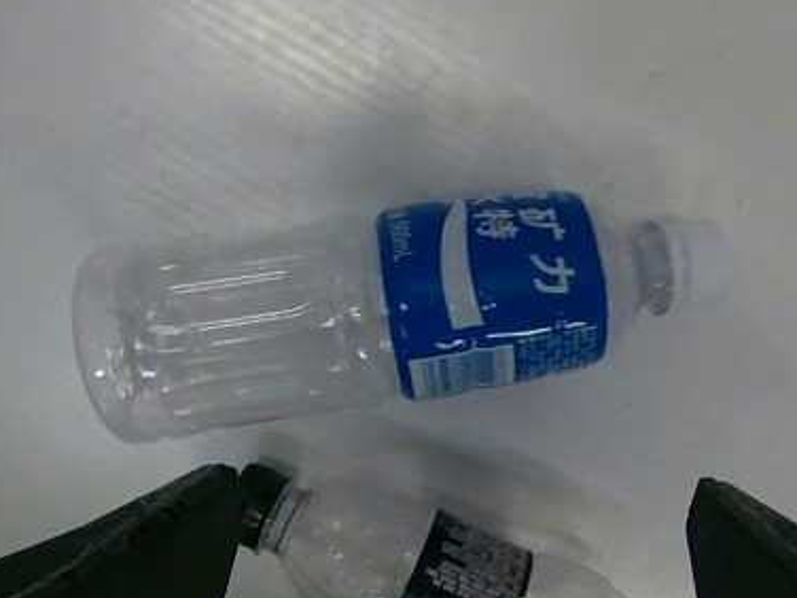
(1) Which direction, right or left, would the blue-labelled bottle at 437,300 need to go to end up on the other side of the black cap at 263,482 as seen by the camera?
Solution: left
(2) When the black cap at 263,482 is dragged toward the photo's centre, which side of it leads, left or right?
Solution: right
